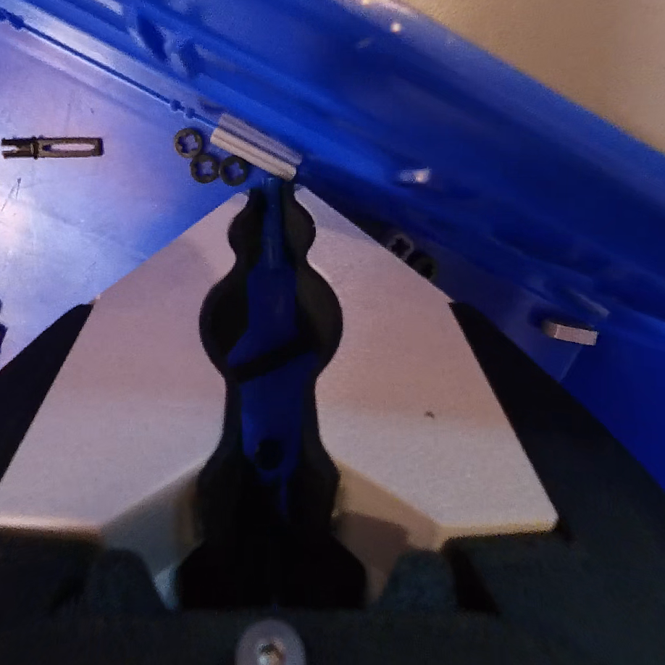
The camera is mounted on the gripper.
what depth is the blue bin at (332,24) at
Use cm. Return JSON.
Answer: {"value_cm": 5.2}
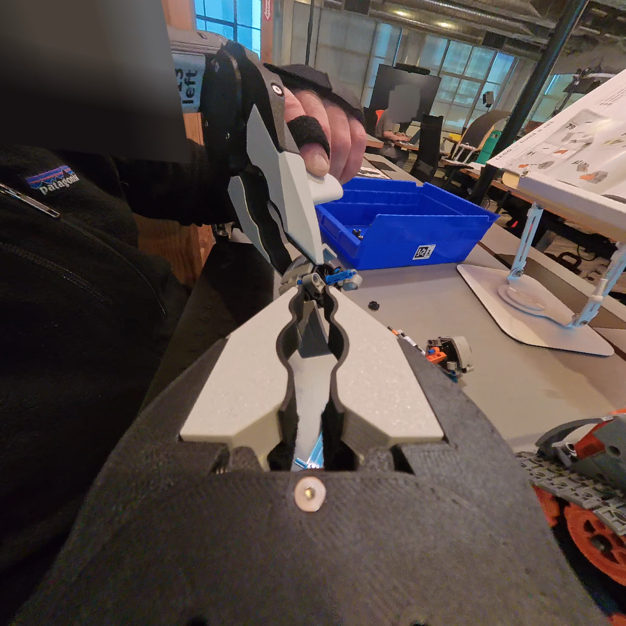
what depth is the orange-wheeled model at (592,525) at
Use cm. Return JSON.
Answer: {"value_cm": 15.1}
